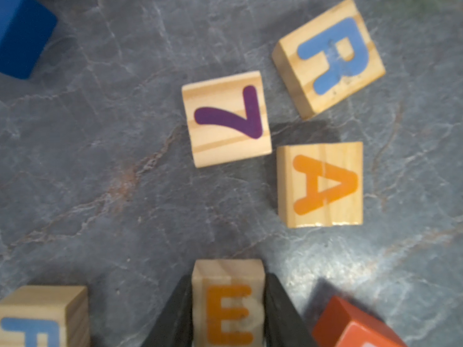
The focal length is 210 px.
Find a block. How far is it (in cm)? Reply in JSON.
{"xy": [326, 58], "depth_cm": 7.7}
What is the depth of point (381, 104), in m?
0.09
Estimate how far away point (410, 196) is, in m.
0.09
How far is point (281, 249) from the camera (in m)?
0.10
